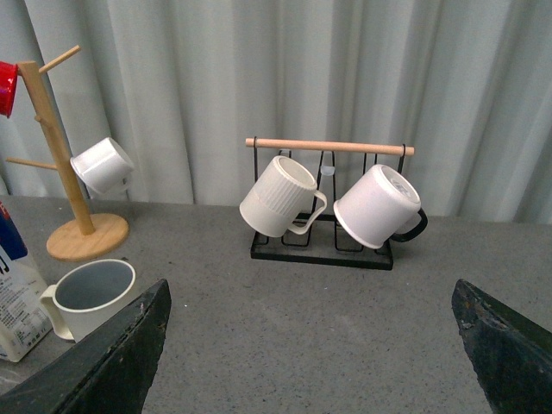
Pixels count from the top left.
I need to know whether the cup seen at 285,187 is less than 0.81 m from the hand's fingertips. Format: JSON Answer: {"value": true}
